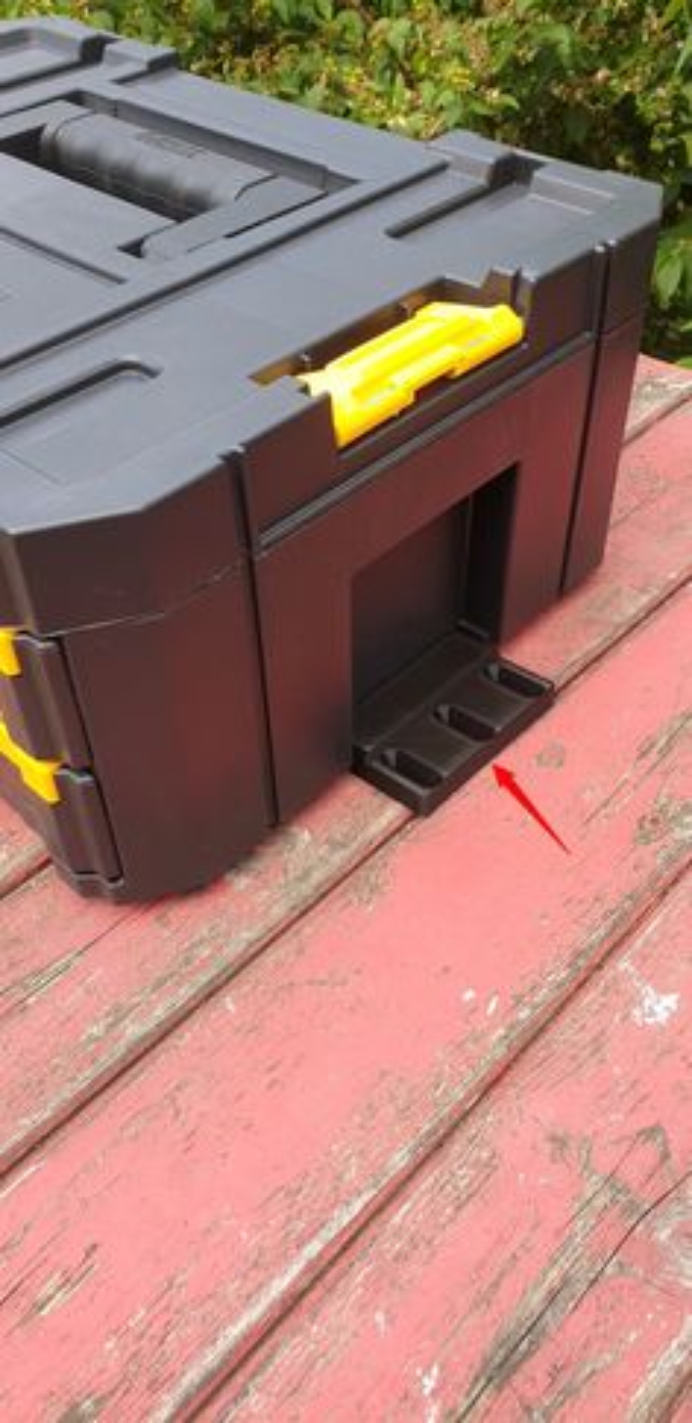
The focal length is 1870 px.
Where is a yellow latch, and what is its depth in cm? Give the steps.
Pixel: (411, 362)
Endpoints: (312, 394), (514, 312)
Size in pixels = √((514 − 312)² + (394 − 312)²) = 218 px
True size ≈ 9.5 cm
Depth = focal length × true size ÷ size in pixels = 1870 × 9.5 ÷ 218 = 81.5 cm
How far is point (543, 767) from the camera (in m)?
0.935
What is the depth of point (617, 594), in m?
1.030
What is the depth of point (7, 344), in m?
0.808
